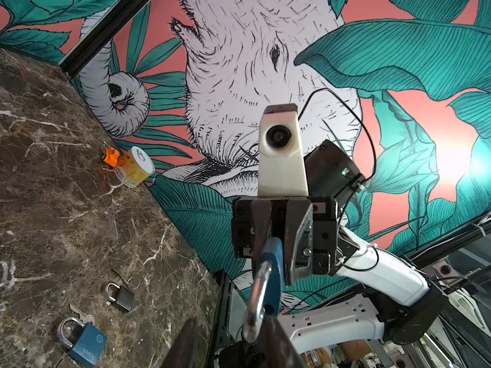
**How far forward of the tool tip is the black padlock at (125, 298), along the tool axis? No need to be exact.**
Approximately 208mm.

**In the wrist camera image, what side-to-side and up-down translation aligns the tool tip with the blue metal padlock at (86, 351)? No need to be exact.**
172mm left, then 196mm down.

**How far apart sideways are the gripper tips and the black padlock at (125, 298), and in what direction? No need to be exact.**
166mm left.

**In 3D, how far are the fingertips from the key at (86, 318)? No need to be exact.**
Approximately 313mm.

**How far must I push the gripper forward so the fingertips line up with the blue metal padlock at (86, 351)? No need to be exact.**
Approximately 114mm.

